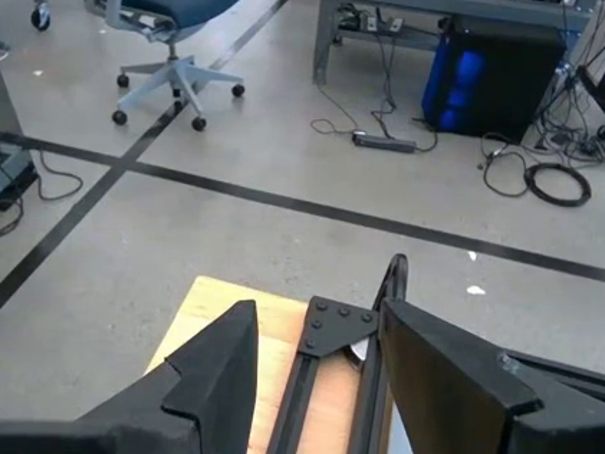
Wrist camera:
Pixel 262,216 vs pixel 507,131: is the first one nearer the camera? True or false?
True.

What depth does the camera see pixel 431,188 at? Tell me briefly.
The camera is separated from pixel 431,188 by 6.5 feet.

Estimate how far pixel 507,131 lies from pixel 319,190 in the physical scene. Tell me briefly.
Measured in 3D, the distance from pixel 319,190 to pixel 507,131 is 3.3 feet.

What distance is pixel 0,53 from the camera at? Tell me briefly.
The z-distance from the camera to pixel 0,53 is 8.4 feet.

